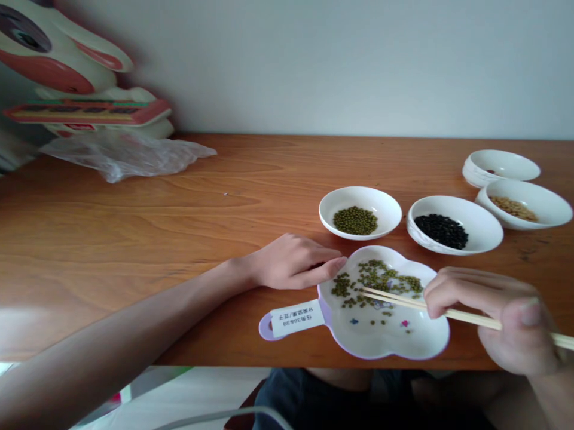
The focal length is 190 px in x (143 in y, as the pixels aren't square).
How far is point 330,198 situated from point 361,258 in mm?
125

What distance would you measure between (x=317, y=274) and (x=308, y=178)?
0.27m

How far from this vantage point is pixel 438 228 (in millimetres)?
247

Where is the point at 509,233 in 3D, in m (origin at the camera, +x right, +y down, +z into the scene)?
(0.361, 0.040, 0.232)

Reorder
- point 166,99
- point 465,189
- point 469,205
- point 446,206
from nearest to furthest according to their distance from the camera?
point 469,205, point 446,206, point 465,189, point 166,99

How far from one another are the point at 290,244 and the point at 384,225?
147 mm

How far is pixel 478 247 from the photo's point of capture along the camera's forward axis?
0.20 metres

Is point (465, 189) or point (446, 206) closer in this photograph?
point (446, 206)

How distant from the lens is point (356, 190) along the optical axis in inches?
10.62

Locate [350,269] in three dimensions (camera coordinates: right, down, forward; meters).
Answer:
(0.087, 0.099, 0.242)

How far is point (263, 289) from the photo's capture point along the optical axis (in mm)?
249

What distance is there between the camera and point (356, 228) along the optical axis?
276mm

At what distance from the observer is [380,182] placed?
13.72 inches

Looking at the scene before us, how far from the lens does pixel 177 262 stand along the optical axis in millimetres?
302

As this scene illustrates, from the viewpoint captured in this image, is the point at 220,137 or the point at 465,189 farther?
the point at 220,137

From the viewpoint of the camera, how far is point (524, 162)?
0.834 feet

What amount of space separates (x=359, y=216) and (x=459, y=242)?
154mm

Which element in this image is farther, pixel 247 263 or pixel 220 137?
pixel 220 137

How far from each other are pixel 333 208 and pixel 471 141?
490 millimetres

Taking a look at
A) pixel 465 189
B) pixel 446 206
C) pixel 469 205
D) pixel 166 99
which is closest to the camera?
pixel 469 205

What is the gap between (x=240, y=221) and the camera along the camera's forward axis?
1.100 feet

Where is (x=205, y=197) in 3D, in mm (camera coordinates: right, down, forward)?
(-146, -44, 388)

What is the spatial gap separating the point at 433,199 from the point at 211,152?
1.550ft
